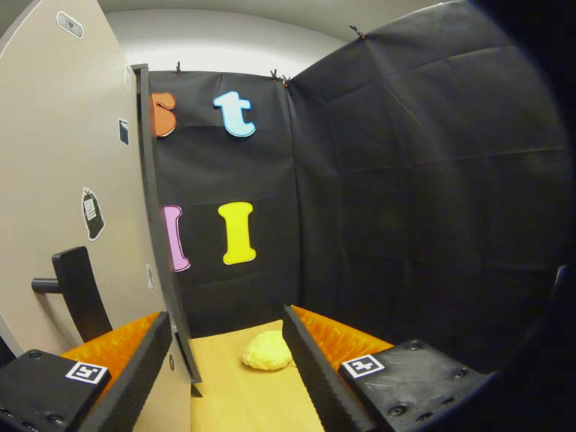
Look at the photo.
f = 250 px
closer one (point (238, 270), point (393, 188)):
point (393, 188)
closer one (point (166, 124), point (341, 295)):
point (166, 124)
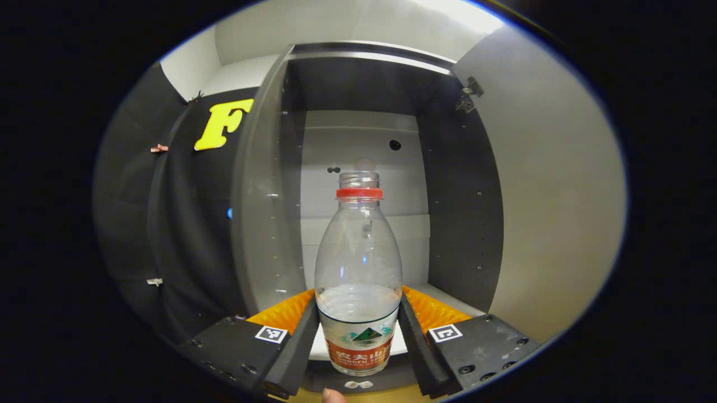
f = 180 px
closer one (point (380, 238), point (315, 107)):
point (380, 238)
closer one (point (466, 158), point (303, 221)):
point (466, 158)
